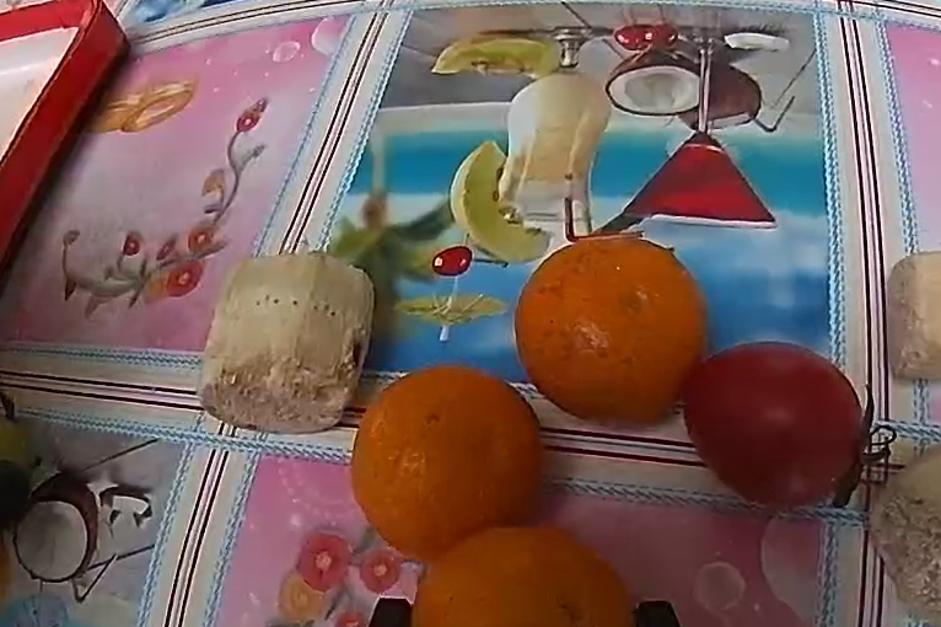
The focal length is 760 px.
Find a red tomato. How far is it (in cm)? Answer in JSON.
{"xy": [773, 421], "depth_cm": 12.3}
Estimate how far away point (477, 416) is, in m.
0.130
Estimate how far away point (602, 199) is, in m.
0.176
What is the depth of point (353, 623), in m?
0.148
